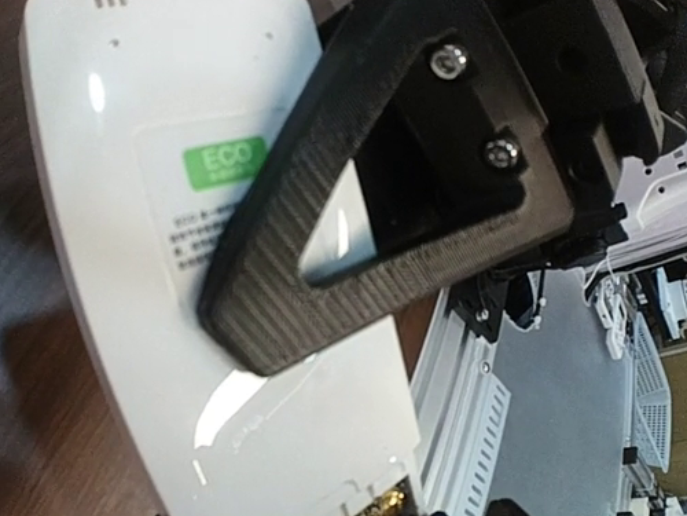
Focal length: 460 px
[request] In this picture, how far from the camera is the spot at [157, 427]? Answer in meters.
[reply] I'd estimate 0.060 m.
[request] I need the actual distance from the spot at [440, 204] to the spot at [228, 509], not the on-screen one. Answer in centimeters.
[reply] Estimated: 7.5 cm.
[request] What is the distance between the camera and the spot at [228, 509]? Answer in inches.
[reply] About 2.6 in.
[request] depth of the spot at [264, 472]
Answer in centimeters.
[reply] Approximately 7.0 cm.
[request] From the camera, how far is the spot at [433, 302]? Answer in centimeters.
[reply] Around 37.8 cm.
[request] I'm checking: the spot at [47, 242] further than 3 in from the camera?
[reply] Yes
